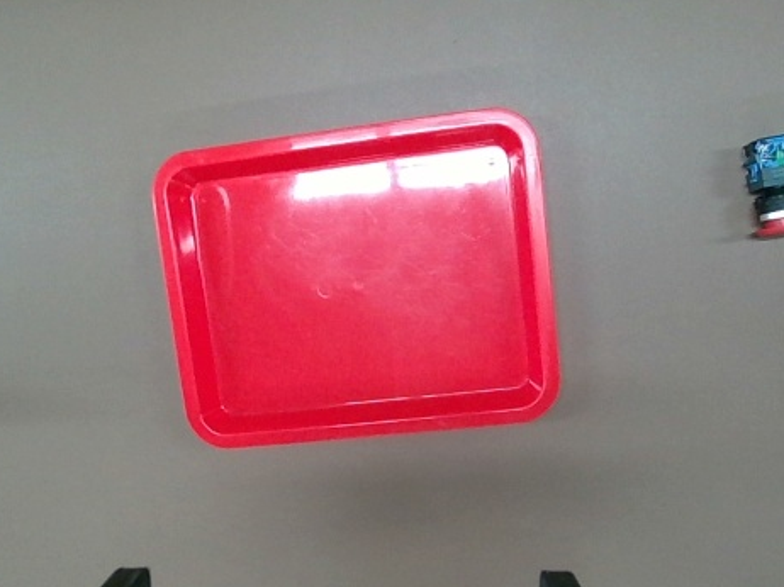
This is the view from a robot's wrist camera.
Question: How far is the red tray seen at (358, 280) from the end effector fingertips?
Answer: ~44.2cm

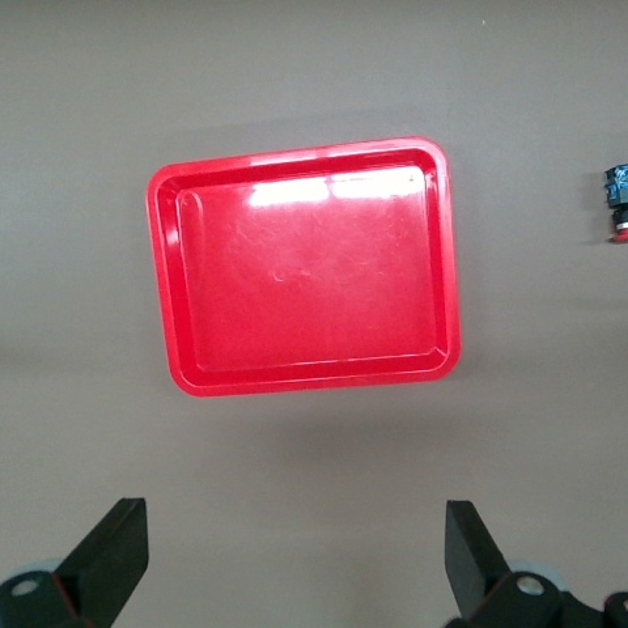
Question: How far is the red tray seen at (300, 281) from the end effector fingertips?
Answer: ~43.9cm

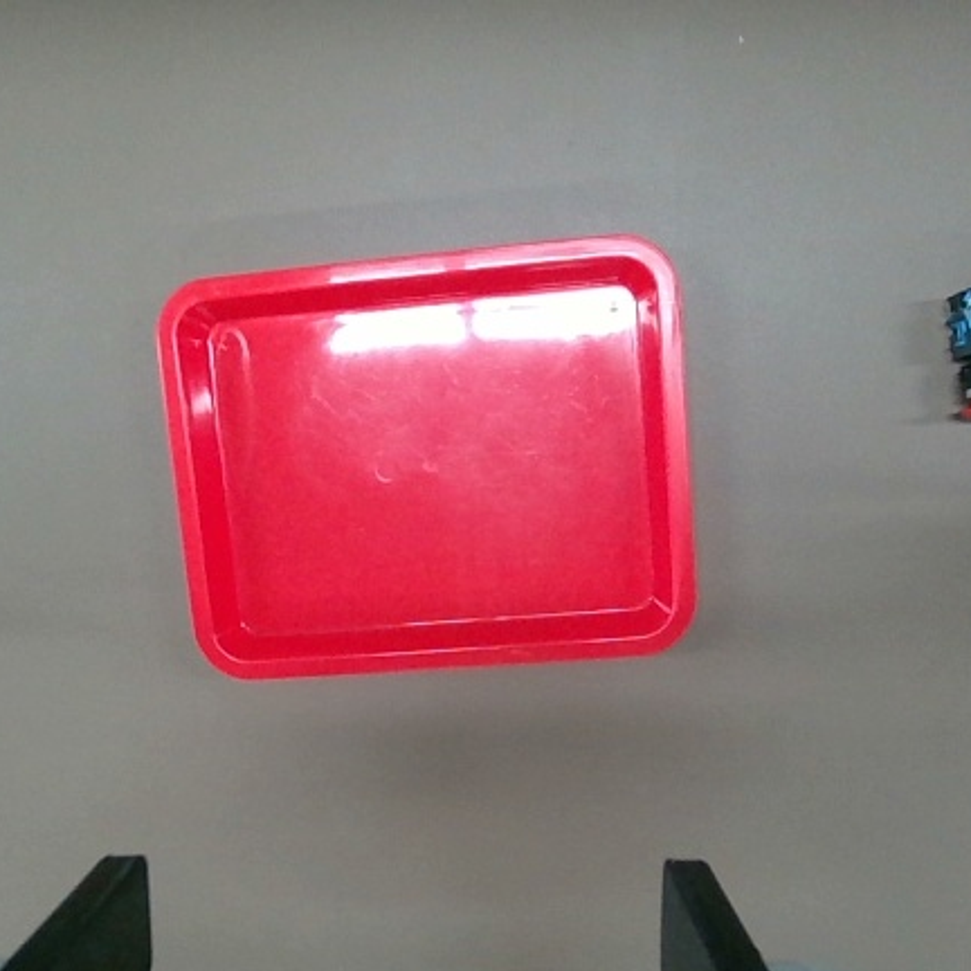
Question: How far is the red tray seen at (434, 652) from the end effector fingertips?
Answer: ~41.6cm

